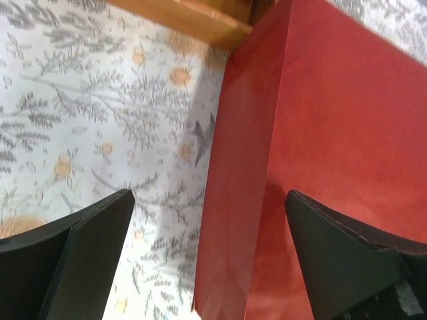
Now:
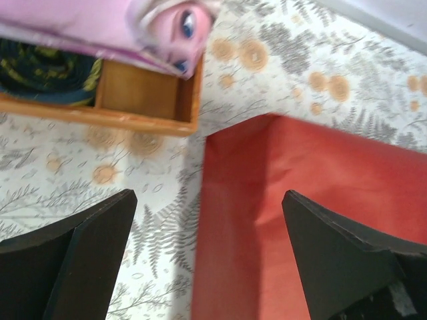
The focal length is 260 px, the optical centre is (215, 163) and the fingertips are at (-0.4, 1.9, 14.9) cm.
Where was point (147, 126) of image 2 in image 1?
[229, 30]
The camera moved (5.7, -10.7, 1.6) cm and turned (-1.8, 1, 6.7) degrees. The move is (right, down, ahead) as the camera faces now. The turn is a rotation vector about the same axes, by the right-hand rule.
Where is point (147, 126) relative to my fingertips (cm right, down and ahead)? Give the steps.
In image 1: (229, 30)
Lens distortion: small
Without the rotation = (229, 30) rotated by (1.8, -1, -6.7) degrees = (208, 19)
Shift in y = 19 - 126 = -107 px
Pixels from centre = 19 - 163 = -144 px
Depth = (focal length * move down - pixels from centre * move ahead) / shift = (260 * (-10.7) - (-144) * 1.6) / (-107) = (-2782 - (-230.4)) / (-107) = -2551.6 / (-107) = 23.8 cm
Right of the camera = (x - centre x) * depth / focal length = (147 - 215) * 23.8 / 260 = -6.2 cm
Down from the camera = (y - centre y) * depth / focal length = (126 - 163) * 23.8 / 260 = -3.4 cm
Offset = (right, down, depth) - fingertips = (-6.2, -3.4, 23.8) - (-0.4, 1.9, 14.9) = (-5.8, -5.3, 8.9) cm
Between the fingers? no
